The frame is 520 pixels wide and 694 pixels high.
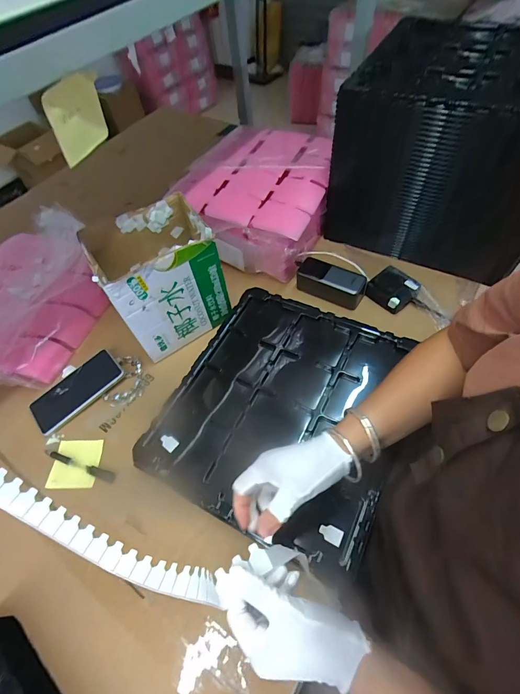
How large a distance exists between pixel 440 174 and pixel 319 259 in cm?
25.8

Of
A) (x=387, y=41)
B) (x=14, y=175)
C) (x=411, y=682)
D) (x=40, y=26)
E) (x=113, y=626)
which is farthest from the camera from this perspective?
(x=14, y=175)

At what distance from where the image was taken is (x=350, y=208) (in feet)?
2.42

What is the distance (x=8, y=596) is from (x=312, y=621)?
429 mm

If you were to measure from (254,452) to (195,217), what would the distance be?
386 millimetres

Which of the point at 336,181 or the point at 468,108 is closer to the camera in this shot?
the point at 468,108

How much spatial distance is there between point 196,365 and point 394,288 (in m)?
0.40

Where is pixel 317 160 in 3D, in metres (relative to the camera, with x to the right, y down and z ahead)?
(0.124, -0.404, 0.743)

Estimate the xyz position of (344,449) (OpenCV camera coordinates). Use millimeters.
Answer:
(90, 110, 365)

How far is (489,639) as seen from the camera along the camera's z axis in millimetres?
227

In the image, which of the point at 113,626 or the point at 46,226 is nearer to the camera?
the point at 113,626

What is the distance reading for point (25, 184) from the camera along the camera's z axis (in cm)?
224.5

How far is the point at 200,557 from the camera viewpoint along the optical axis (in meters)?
0.47

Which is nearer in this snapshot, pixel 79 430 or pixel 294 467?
pixel 294 467

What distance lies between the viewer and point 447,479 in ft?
0.95

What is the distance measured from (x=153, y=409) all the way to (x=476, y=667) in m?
0.52

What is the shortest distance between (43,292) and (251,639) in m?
0.69

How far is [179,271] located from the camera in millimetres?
539

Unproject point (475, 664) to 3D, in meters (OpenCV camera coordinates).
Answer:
(0.149, 0.220, 0.236)

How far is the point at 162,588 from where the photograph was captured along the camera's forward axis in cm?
38.8

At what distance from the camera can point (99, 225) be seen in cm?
54.6

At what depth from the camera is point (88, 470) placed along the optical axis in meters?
0.54

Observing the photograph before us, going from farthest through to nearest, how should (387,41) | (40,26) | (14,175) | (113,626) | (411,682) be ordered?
(14,175) > (387,41) > (40,26) > (113,626) > (411,682)
